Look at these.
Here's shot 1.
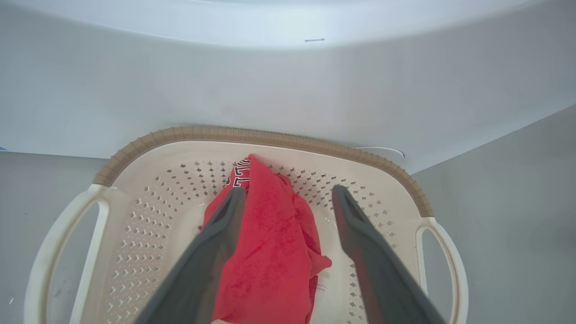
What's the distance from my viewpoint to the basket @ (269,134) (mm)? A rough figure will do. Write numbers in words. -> Two hundred two millimetres.
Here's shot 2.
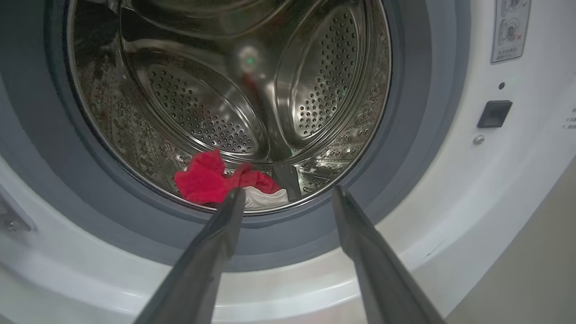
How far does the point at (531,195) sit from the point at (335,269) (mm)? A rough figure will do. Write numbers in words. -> Two hundred nine millimetres.
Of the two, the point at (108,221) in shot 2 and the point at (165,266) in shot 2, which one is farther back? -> The point at (165,266) in shot 2.
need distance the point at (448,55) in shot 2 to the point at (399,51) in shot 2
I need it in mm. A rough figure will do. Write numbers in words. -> Thirty-eight millimetres.
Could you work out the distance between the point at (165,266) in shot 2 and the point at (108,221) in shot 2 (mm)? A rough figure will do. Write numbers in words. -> Seventy-seven millimetres.
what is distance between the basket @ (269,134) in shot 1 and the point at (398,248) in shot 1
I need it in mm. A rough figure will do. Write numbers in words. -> One hundred sixty-seven millimetres.
